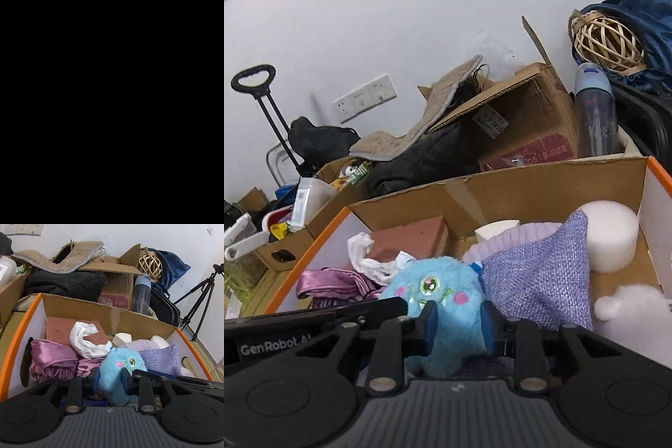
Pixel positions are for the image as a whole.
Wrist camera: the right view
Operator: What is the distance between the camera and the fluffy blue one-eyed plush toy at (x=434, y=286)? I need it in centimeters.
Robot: Its depth is about 16 cm.
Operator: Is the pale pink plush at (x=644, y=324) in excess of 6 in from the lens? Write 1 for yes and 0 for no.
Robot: 0
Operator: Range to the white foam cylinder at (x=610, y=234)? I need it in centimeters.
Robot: Maybe 16 cm.
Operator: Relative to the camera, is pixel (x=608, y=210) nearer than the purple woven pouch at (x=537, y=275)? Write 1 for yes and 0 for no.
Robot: 0
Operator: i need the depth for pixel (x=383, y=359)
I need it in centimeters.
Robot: 6 cm from the camera.
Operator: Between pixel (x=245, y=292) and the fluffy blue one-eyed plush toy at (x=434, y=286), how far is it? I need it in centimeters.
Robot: It's about 49 cm.
